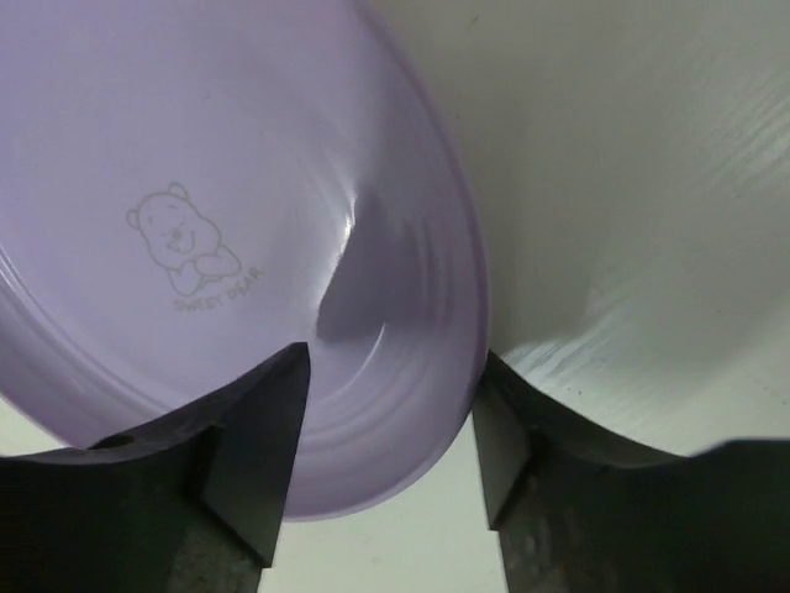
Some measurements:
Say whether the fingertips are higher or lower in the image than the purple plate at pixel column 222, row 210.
Lower.
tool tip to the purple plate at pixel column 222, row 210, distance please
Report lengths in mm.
65 millimeters.
